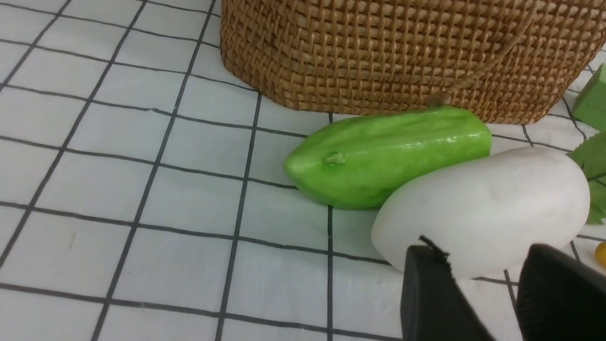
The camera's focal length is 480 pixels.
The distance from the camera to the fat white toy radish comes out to 21.1 centimetres.
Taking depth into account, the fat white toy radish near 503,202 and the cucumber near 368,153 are 6.4 centimetres apart.
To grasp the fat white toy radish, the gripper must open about 5.1 centimetres.
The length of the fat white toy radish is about 10.2 centimetres.
